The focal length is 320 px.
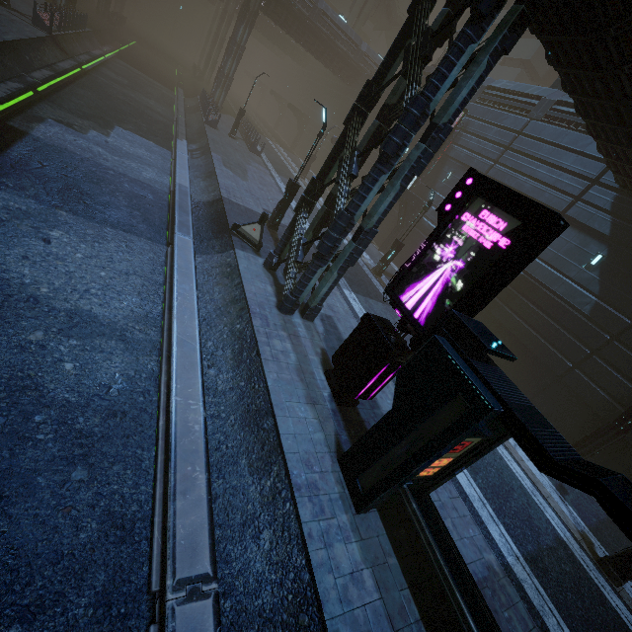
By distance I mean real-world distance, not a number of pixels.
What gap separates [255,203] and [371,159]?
18770 millimetres

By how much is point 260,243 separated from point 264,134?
36.8 meters

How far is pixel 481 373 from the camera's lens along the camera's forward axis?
5.14 meters

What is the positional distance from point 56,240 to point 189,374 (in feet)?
19.2

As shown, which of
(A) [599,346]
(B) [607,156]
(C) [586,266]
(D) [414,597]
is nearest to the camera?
(D) [414,597]

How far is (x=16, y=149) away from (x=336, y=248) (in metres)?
11.7

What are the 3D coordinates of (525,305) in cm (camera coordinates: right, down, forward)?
(1119, -55, 1684)

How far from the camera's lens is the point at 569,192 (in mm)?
16453

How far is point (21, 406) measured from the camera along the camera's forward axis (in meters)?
5.39

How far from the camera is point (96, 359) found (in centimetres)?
675

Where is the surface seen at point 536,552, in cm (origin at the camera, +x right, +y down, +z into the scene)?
(570, 611, 816)

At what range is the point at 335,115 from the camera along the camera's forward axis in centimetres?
3984

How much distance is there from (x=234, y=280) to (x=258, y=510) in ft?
22.9

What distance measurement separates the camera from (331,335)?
428 inches

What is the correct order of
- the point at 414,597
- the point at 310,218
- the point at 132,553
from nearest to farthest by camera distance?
1. the point at 132,553
2. the point at 414,597
3. the point at 310,218

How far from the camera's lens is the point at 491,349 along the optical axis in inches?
205

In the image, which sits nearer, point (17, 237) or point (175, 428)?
point (175, 428)

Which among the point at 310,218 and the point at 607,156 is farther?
the point at 310,218

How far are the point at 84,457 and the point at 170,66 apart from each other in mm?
65733

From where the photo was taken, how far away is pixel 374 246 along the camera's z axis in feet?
87.0

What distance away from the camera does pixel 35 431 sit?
5.23 meters

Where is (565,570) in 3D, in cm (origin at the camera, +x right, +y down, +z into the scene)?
(652, 664, 826)

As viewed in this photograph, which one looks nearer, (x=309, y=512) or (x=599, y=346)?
(x=309, y=512)
